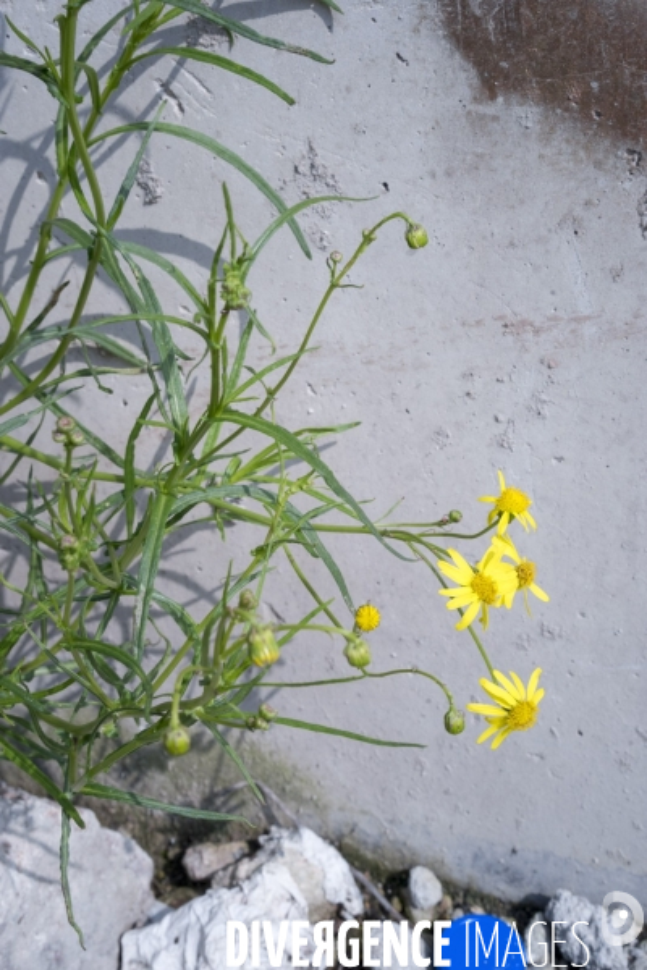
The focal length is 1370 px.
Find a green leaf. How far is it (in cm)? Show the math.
Pixel: (219, 154)
Opposite edges: (122, 125), (309, 251)
Apparent size = sqrt((309 - 122)^2 + (251 - 125)^2) = 225 px
Real size: about 5.2 cm
Distance from the camera = focal length * real size / apparent size = 1370 * 5.2 / 225 = 31.7 cm
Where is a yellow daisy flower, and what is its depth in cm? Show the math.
Pixel: (508, 705)
Opposite edges: (477, 742), (539, 668)
Apparent size = sqrt((539 - 477)^2 + (742 - 668)^2) = 97 px
Real size: about 2.3 cm
Distance from the camera = focal length * real size / apparent size = 1370 * 2.3 / 97 = 32.5 cm
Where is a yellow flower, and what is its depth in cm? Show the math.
Pixel: (477, 586)
Opposite edges: (455, 608), (500, 558)
Apparent size = sqrt((500 - 455)^2 + (608 - 558)^2) = 67 px
Real size: about 1.6 cm
Distance from the camera = focal length * real size / apparent size = 1370 * 1.6 / 67 = 32.7 cm
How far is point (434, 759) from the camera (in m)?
0.408
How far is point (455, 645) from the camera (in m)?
0.396
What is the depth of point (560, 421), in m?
0.371
